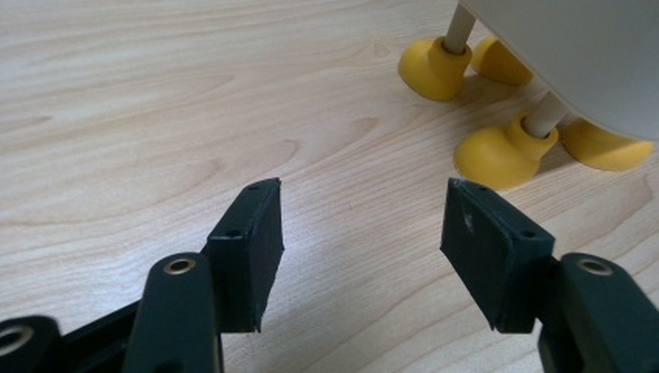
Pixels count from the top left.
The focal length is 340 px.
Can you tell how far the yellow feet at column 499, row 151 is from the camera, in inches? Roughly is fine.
7 inches
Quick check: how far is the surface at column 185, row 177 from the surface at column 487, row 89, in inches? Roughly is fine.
8 inches
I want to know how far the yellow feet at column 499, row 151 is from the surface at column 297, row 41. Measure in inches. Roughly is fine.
6 inches
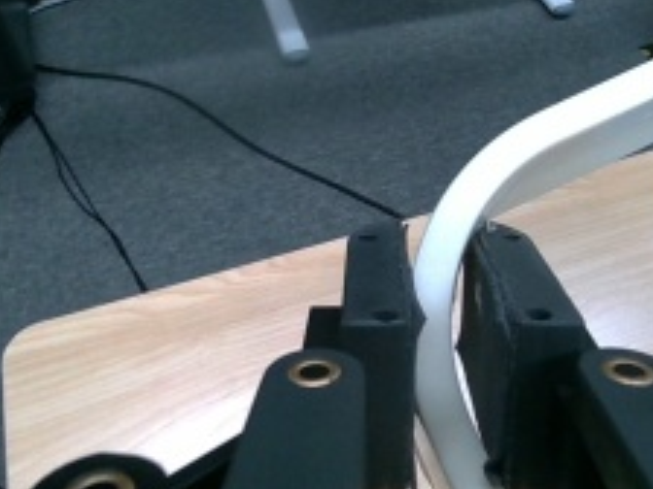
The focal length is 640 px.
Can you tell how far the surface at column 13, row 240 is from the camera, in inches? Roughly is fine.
51 inches
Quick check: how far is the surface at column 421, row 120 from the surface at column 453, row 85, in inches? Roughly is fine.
6 inches
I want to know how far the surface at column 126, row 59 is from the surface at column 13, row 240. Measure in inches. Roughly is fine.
22 inches
